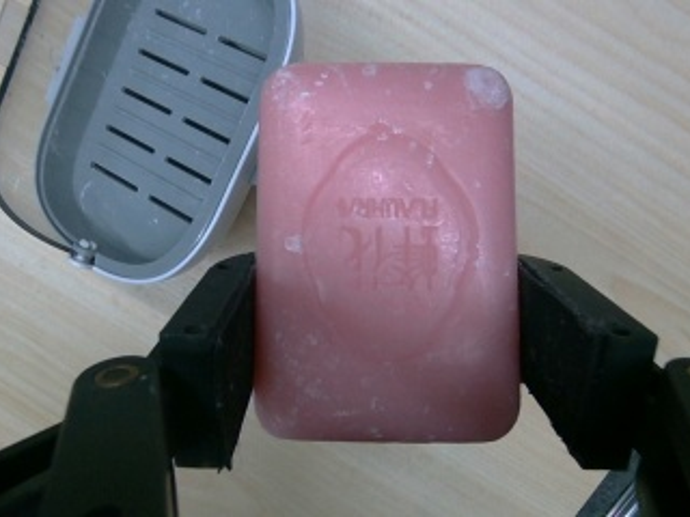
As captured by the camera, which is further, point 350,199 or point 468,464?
point 468,464

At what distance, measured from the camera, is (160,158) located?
181 millimetres

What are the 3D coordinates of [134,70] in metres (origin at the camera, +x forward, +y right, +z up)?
(0.181, -0.082, 0.074)

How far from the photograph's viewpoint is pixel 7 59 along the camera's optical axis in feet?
0.694

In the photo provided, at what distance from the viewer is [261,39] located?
17.4 centimetres

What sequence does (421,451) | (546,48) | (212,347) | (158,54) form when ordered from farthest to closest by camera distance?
1. (421,451)
2. (546,48)
3. (158,54)
4. (212,347)

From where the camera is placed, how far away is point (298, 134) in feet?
0.288

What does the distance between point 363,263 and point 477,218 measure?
0.023 m

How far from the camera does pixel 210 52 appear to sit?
17.7 centimetres

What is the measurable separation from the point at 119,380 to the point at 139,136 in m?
0.142

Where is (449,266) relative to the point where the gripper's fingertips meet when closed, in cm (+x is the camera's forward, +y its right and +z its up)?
(-2.6, 1.1, 0.5)

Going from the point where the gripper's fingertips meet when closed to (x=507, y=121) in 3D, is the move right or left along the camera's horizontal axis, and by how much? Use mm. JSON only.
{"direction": "right", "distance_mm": 22}

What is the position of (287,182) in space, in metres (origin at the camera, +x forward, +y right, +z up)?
(0.088, -0.011, 0.014)

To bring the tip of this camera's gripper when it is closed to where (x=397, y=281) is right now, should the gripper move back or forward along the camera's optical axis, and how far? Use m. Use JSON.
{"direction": "back", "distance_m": 0.026}

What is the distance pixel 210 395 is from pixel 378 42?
0.185 metres

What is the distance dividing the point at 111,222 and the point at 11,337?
9.9cm

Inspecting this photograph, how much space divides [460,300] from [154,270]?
4.79 inches

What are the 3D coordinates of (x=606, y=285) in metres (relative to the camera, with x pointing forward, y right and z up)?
(0.222, 0.124, -0.013)

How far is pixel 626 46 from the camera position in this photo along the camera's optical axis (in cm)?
20.8

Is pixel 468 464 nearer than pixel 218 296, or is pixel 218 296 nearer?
pixel 218 296

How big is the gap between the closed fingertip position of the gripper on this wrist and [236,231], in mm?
125

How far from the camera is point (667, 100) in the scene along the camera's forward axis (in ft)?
0.691

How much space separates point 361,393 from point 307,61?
0.169 metres

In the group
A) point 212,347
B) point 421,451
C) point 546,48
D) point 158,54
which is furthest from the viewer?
point 421,451

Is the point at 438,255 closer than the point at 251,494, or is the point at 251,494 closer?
the point at 438,255

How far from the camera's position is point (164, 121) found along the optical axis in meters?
0.181

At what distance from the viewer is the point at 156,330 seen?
227mm
